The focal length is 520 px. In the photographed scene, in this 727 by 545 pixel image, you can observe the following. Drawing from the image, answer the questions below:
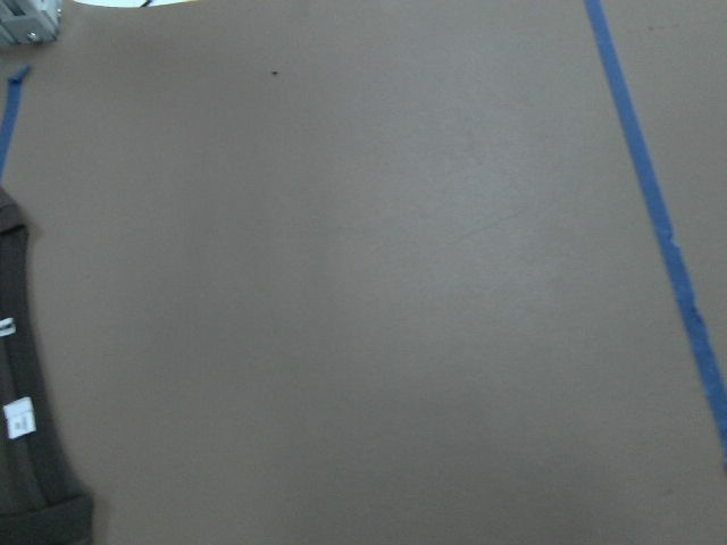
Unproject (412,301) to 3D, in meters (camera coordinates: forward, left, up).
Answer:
(0.283, -0.027, -0.017)

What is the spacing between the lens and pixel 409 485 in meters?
0.248

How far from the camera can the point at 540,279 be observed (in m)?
0.279

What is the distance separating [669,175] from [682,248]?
1.76 inches

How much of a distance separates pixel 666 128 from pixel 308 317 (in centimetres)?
23.3

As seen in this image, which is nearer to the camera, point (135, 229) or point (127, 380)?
point (127, 380)

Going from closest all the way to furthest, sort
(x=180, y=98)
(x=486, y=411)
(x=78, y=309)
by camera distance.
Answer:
(x=486, y=411), (x=78, y=309), (x=180, y=98)

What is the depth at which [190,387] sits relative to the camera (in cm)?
28.0

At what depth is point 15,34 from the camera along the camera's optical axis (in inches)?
14.41

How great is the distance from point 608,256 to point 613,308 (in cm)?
2.9

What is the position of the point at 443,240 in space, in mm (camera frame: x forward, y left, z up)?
(294, -45, 17)

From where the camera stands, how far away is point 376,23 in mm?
360

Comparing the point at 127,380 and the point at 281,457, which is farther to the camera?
the point at 127,380

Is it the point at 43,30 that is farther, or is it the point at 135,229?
the point at 43,30

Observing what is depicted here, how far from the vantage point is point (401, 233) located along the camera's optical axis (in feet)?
0.980

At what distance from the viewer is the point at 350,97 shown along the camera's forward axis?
1.113 feet

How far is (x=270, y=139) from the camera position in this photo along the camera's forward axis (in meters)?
0.334

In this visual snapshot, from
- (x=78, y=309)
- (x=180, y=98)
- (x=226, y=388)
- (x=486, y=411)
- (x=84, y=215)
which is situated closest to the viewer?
(x=486, y=411)

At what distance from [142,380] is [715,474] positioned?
0.933ft

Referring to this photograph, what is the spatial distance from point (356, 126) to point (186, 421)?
19.9 cm

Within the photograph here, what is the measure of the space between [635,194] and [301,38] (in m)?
0.239

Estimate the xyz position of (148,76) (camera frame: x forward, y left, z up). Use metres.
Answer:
(0.366, 0.151, 0.136)

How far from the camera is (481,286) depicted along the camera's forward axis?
281 mm
